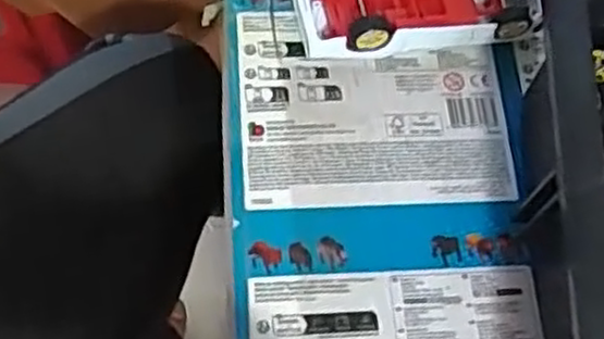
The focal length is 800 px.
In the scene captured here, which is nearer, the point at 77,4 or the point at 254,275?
the point at 254,275

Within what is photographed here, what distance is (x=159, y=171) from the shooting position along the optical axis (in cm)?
54.6

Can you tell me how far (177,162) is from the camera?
0.550 meters

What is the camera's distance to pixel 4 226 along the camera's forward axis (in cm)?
50.2

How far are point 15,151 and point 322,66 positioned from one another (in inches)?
8.77

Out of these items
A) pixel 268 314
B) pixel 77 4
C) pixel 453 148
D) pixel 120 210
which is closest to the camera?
pixel 268 314

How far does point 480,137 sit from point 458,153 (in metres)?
0.015

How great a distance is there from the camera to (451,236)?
38.4cm

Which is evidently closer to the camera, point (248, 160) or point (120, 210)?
point (248, 160)

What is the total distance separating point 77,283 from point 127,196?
0.066m

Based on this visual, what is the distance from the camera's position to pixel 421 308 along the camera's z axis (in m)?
0.369

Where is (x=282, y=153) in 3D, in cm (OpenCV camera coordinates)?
(-1.0, -0.8, 39.1)

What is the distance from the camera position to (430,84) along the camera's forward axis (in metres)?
0.412

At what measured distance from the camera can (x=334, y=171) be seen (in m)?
0.390

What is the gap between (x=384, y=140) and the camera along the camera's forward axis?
1.299 feet

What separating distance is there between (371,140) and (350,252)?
0.058 m

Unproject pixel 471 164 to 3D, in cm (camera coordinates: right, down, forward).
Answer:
(8.5, -0.2, 39.7)

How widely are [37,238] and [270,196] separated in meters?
0.200

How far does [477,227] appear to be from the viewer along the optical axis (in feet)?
1.265

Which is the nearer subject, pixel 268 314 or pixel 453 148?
pixel 268 314

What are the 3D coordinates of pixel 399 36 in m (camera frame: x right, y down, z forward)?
(0.047, -0.065, 0.384)

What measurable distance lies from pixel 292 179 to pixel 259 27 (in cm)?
8.6

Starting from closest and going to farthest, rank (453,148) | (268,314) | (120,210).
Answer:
(268,314), (453,148), (120,210)
